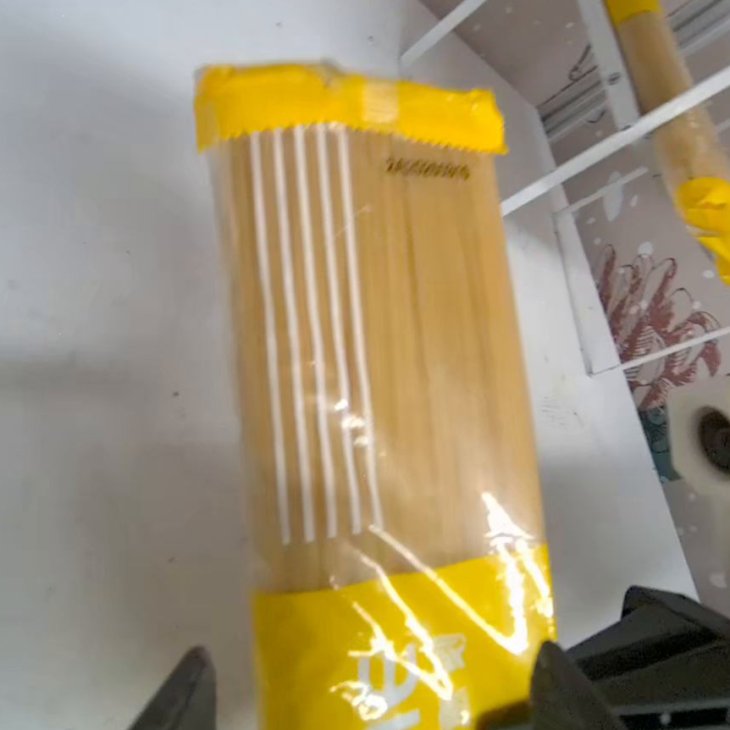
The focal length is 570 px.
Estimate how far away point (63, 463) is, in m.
0.191
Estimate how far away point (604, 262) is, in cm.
80.4
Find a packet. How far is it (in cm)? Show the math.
Pixel: (379, 373)
Endpoints: (245, 476), (535, 448)
Span in the image = sqrt((535 - 245)^2 + (476 - 448)^2) = 291 px
Actual span: about 7.0 cm
Depth = focal length * actual span / span in the image = 570 * 7.0 / 291 = 13.7 cm
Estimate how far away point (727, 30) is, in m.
0.728
